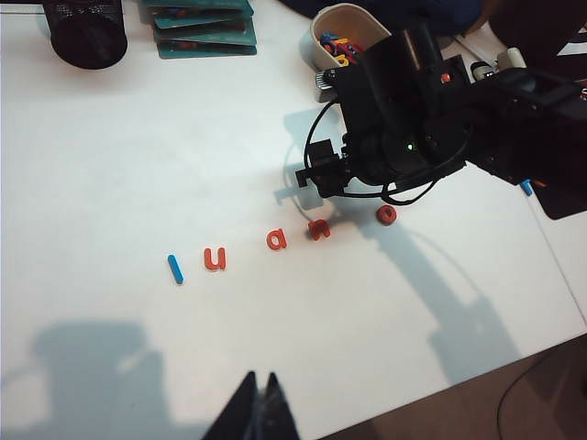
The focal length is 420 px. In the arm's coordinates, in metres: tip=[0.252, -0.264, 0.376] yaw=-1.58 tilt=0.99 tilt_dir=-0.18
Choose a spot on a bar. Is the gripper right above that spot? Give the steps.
Bar: pixel (175, 268)
Spot straight below the gripper: (194, 418)
Offset right in the picture ≈ -0.039 m
Offset up in the picture ≈ 0.139 m
Picture right, in the arm's axes = (cos(yaw), sin(yaw)) = (cos(-1.58), sin(-1.58)) = (-0.009, -1.000)
Picture up, in the arm's axes = (-sin(yaw), cos(yaw)) = (1.000, -0.009)
Move = offset right × picture right + offset up × picture up = -0.039 × (-0.009, -1.000) + 0.139 × (1.000, -0.009) = (0.139, 0.038) m
New position = tip + move = (0.252, -0.264) + (0.139, 0.038) = (0.391, -0.226) m
Length of the move = √(0.139² + 0.038²) = 0.144 m
Lined up (within 0.02 m)? 0.144 ≥ 0.02, so no
